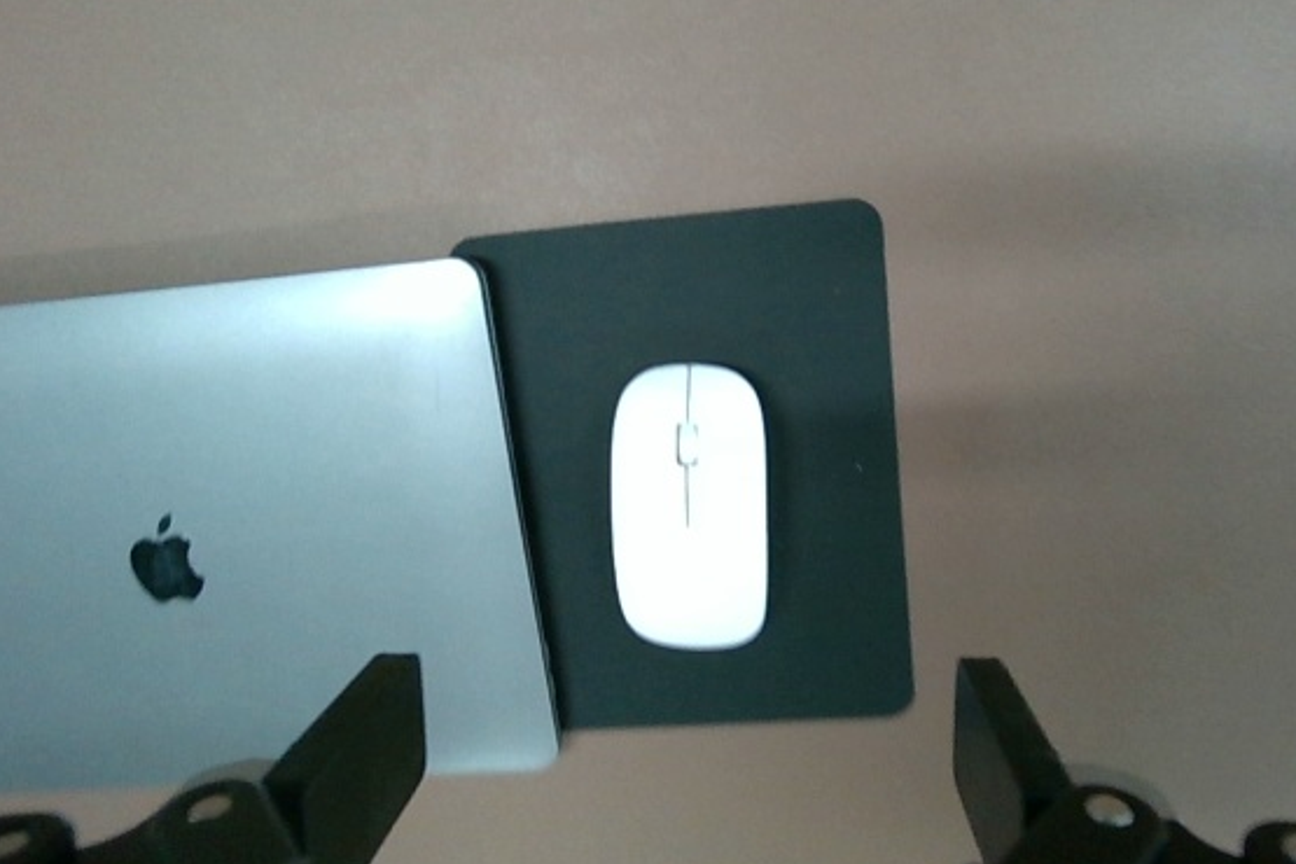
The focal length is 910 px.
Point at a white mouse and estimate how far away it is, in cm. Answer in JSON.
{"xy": [687, 421], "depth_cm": 33.4}
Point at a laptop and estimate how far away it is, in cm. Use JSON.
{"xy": [253, 479], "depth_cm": 35.3}
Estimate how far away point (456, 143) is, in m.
0.334
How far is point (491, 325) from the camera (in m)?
0.337
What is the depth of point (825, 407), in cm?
34.4
